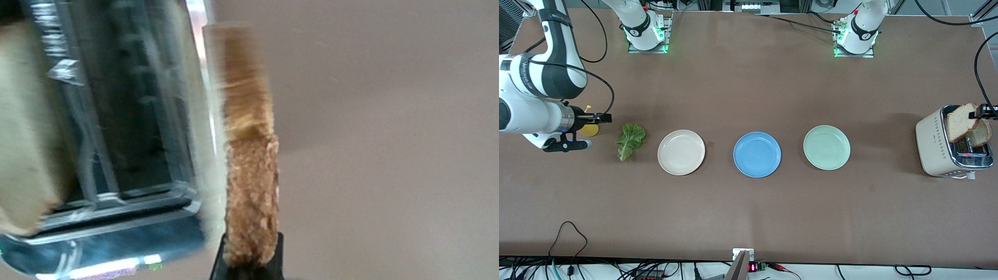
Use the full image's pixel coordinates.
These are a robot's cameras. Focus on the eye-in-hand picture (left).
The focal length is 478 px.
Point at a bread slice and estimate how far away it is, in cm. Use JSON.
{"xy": [247, 161], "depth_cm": 13.7}
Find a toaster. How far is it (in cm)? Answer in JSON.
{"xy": [58, 50], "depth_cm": 24.2}
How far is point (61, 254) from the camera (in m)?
0.286
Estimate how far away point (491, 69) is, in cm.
50.1
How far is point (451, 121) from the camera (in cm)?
51.7
